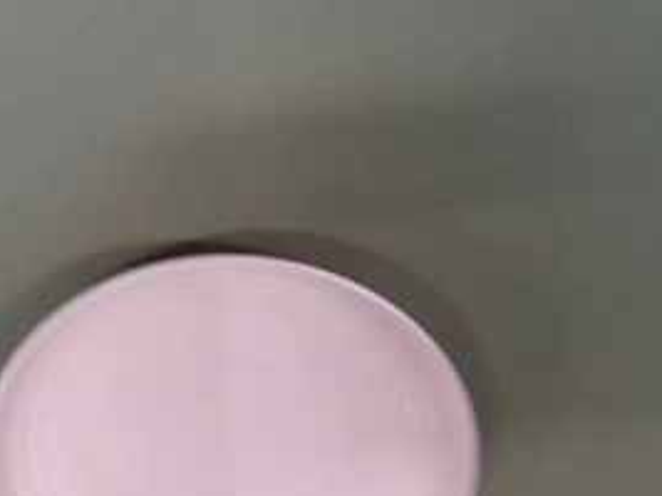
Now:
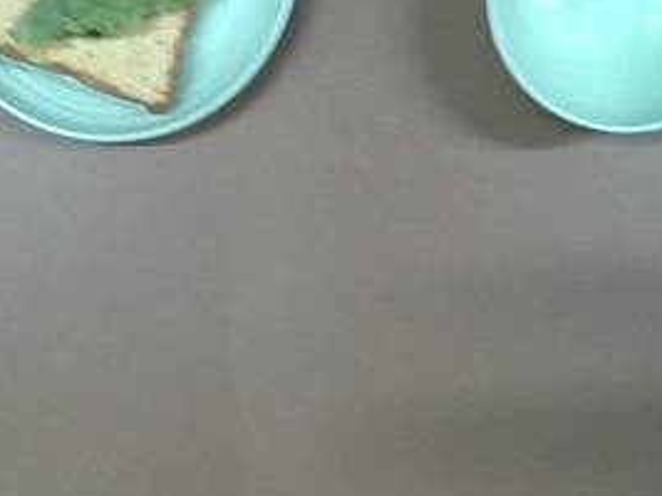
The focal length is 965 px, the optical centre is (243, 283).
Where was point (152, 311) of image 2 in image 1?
[101, 114]
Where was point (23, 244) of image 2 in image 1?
out of view
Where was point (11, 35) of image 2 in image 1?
out of view
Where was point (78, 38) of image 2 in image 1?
out of view
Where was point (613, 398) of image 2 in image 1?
out of view
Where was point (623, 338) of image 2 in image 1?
out of view
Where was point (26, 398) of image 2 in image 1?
out of view
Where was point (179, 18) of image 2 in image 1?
out of view
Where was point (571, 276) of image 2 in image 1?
out of view
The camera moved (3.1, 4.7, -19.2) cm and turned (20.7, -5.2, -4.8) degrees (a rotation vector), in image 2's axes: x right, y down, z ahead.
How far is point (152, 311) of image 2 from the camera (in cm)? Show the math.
Same point in image 1: (101, 114)
Lens distortion: small
Corrected for the turn = (101, 114) rotated by (-20.7, 5.2, 4.8) degrees = (190, 459)
Parallax in y = 459 - 311 = 148 px
Pixels from centre = 459 - 283 = 176 px
Depth = (focal length · move down - pixels from centre · move ahead) / parallax = (965 · 4.7 - 176 · (-19.2)) / 148 = (4535.5 - (-3379.2)) / 148 = 7914.7 / 148 = 53.5 cm
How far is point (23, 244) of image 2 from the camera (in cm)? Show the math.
Same point in image 1: out of view, so can't triangulate
Depth by eye ≈ 53.7 cm
